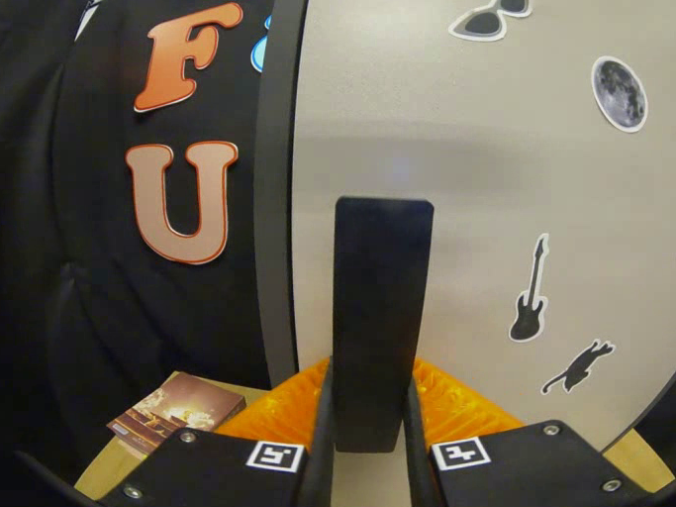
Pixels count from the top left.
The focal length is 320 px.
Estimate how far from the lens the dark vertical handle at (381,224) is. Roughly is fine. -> approx. 9 cm
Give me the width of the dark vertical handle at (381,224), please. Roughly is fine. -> approx. 3 cm
